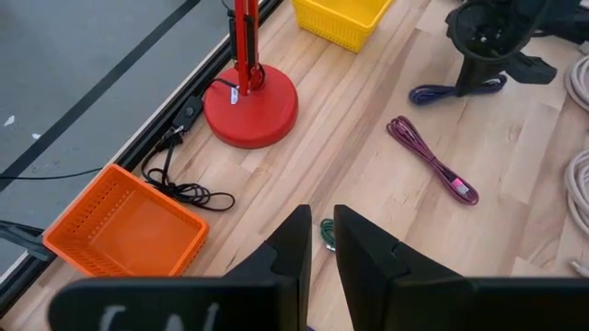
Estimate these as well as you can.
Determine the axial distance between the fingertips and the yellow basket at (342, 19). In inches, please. I'd say 16.7in.
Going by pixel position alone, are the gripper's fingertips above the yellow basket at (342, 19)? No.
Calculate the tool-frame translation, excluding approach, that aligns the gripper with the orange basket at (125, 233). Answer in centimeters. The sideways and vertical offset from the gripper's axis to the orange basket at (125, 233) is 24.1cm to the left and 16.3cm down.
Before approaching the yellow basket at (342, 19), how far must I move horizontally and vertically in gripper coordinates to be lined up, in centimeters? In gripper coordinates, pointing the fingers straight at the yellow basket at (342, 19) calls for a shift of 6.1cm to the right and 11.6cm up.
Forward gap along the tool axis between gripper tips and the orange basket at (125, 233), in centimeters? Around 24.5cm to go.
